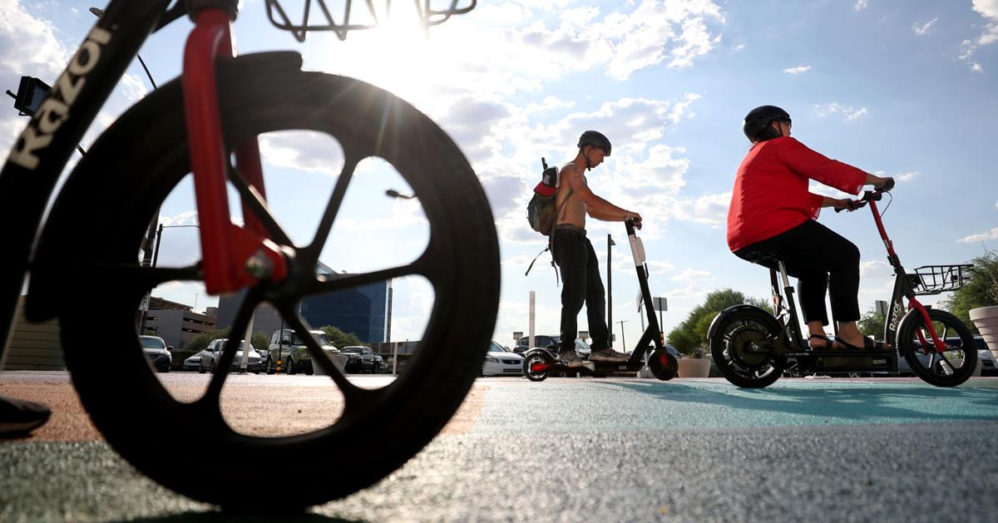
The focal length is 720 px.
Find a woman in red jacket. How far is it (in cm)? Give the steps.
Location: (795, 225)
Edge pixels: (755, 108), (847, 347)
Apparent size = √((847 - 755)² + (347 - 108)²) = 256 px
True size ≈ 146.8 cm
Depth = focal length × true size / apparent size = 720 × 146.8 / 256 = 412.9 cm
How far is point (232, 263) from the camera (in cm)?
156.8
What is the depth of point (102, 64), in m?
1.66
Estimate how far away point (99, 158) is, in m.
1.62
